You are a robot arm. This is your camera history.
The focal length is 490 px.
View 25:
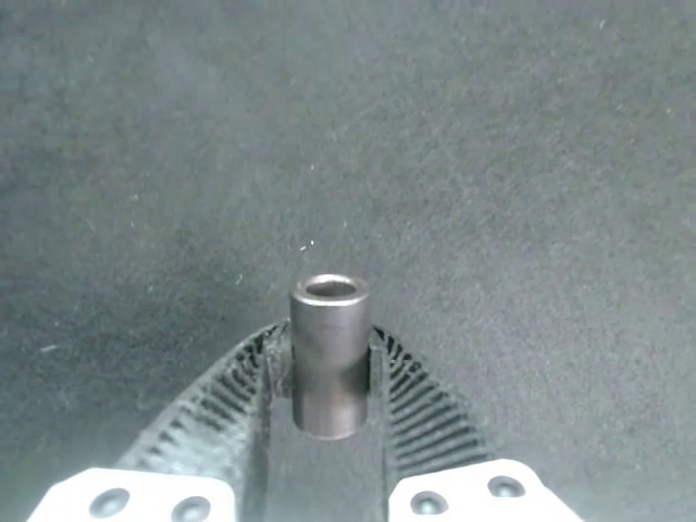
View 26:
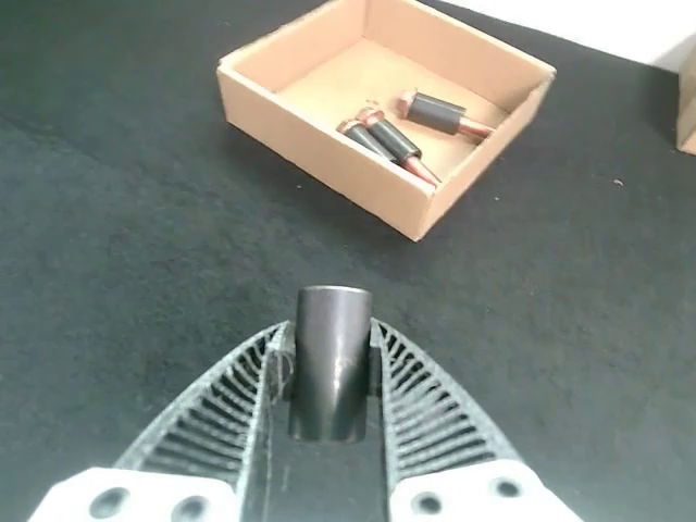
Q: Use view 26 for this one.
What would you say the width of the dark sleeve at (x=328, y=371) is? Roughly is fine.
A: 2 centimetres
